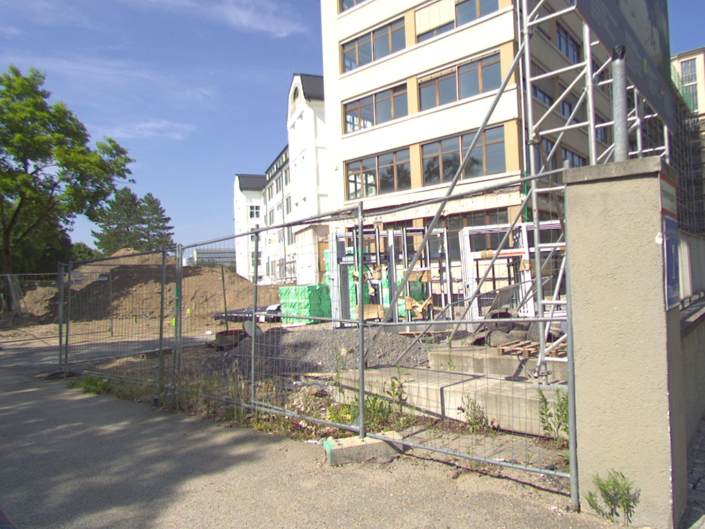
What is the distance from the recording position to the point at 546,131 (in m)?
4.26

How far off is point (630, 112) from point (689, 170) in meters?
74.4

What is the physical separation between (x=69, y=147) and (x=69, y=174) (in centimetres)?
400

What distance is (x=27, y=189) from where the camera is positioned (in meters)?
22.5

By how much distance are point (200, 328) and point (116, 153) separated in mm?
12556

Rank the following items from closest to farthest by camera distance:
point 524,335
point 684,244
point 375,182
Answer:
point 684,244, point 524,335, point 375,182

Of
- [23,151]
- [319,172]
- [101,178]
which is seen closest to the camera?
[101,178]

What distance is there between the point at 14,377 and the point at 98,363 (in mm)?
1580

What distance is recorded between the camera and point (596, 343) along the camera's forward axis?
21.7 ft

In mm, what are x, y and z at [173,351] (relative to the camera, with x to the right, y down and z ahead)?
(-4385, 2082, 12391)

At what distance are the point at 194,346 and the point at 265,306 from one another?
690 centimetres

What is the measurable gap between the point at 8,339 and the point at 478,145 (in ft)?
57.5

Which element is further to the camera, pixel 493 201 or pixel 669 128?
pixel 493 201

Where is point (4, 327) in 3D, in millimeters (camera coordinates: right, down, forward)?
(-14219, 2501, 20909)

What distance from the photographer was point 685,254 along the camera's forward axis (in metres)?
2.46

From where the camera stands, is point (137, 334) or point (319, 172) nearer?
point (137, 334)

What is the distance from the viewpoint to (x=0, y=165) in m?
21.9

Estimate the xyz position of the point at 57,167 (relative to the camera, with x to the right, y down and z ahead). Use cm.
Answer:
(-1476, -472, 2540)

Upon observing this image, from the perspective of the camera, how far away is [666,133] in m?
7.11

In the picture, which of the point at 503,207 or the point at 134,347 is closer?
the point at 134,347

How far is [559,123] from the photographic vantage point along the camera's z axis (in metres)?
4.06

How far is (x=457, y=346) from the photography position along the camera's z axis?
10.4 m

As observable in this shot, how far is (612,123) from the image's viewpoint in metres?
2.69
